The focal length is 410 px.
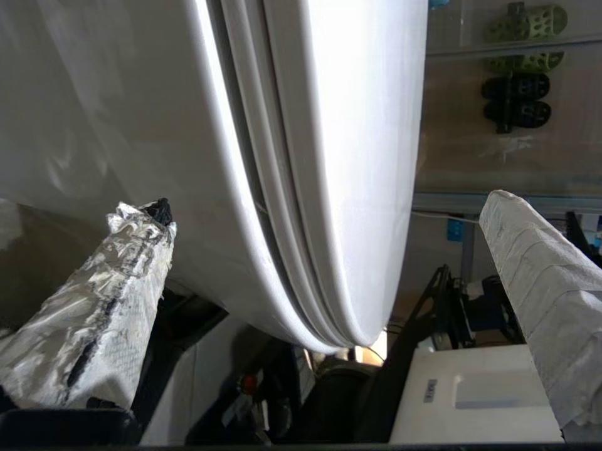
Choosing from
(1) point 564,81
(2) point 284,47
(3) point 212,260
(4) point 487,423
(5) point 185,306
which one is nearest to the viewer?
(2) point 284,47

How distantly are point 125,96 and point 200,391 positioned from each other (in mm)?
352

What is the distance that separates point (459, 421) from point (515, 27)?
5.294ft

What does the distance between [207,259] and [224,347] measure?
0.259 meters

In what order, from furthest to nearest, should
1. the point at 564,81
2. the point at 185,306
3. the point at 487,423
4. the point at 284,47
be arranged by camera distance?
the point at 564,81 > the point at 185,306 > the point at 487,423 > the point at 284,47

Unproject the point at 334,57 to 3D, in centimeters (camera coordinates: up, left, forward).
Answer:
(7.8, -1.5, 18.9)

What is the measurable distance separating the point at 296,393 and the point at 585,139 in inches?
59.29

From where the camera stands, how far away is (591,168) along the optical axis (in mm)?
1568

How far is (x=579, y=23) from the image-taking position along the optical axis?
146.5 cm

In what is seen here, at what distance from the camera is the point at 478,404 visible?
16.40 inches

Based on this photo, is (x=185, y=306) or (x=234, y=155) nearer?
(x=234, y=155)

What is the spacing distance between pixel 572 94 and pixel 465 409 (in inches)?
61.96

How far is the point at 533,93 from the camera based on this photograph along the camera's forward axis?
1.588 metres

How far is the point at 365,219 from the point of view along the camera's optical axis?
0.271m

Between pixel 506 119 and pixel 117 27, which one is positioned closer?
pixel 117 27

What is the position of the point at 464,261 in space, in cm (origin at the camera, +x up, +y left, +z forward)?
(-12.7, -57.4, 143.6)

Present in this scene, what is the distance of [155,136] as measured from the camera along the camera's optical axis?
204 millimetres

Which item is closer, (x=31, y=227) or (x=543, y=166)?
(x=31, y=227)

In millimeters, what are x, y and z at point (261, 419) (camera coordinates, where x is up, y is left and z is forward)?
(-351, 72, 723)

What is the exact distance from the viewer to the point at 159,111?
0.636ft

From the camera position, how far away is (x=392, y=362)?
52.9cm

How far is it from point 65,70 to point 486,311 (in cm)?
71.0

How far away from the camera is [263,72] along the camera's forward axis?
6.85 inches
